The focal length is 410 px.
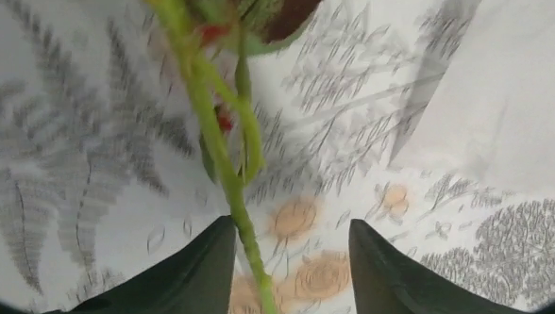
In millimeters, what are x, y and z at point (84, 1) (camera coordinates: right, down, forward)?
(-55, -45, 121)

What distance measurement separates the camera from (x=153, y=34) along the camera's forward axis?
0.129 m

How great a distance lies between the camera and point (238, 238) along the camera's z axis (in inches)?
6.71

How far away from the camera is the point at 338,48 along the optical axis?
0.461 ft

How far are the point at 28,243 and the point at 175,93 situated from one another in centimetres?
8.1

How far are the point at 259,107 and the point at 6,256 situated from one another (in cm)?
11.0

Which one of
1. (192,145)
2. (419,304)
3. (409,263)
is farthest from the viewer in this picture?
(192,145)

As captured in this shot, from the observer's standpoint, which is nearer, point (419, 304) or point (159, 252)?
point (419, 304)

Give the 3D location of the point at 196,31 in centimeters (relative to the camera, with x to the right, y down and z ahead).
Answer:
(-2.4, -3.8, 12.6)

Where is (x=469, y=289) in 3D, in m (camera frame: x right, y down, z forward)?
(0.106, 0.073, 0.214)

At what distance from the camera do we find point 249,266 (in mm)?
178

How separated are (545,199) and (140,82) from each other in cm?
19.2

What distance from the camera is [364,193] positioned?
0.561 feet

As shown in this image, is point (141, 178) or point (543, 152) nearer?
point (141, 178)

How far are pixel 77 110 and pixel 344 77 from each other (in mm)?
90

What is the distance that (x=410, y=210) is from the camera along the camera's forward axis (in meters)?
0.180

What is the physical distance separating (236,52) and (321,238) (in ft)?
0.292

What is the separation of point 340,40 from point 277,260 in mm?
97

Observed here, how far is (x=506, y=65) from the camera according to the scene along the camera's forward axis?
15.5cm

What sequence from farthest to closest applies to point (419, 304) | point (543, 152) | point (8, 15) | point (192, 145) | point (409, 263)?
point (543, 152)
point (192, 145)
point (8, 15)
point (409, 263)
point (419, 304)

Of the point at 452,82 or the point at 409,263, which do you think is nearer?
the point at 409,263

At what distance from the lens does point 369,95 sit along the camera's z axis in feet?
0.494

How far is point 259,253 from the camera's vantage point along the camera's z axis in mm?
176
